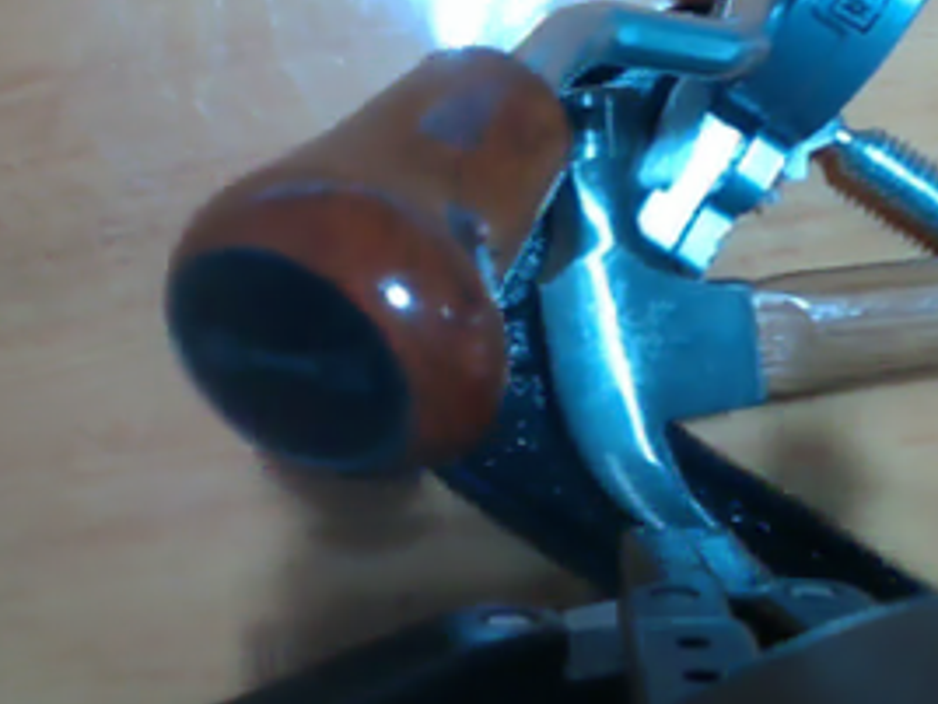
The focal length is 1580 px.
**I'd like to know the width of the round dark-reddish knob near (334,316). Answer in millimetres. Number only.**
37

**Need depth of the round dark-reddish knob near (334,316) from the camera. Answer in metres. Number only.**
0.186

